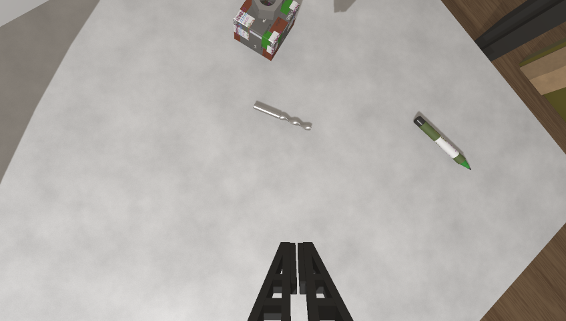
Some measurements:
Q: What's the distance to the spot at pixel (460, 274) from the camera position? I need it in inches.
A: 15.4
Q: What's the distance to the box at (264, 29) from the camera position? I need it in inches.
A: 13.6
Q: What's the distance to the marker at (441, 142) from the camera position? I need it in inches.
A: 15.8
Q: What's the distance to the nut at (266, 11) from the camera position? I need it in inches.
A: 13.1
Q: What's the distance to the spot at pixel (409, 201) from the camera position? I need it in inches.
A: 15.6
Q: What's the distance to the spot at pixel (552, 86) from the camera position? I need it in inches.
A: 56.6
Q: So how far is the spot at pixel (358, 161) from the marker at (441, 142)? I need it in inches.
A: 5.0
